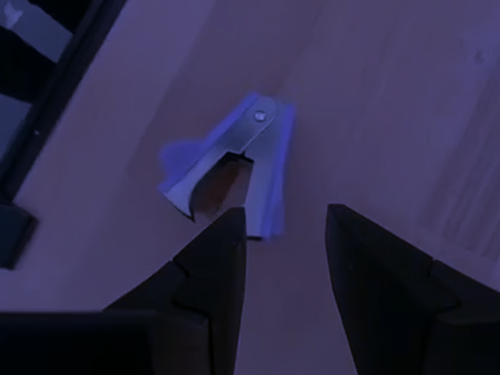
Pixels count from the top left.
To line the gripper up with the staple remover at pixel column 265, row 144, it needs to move 0.2 cm left.
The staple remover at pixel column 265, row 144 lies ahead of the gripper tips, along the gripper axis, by 5.3 cm.
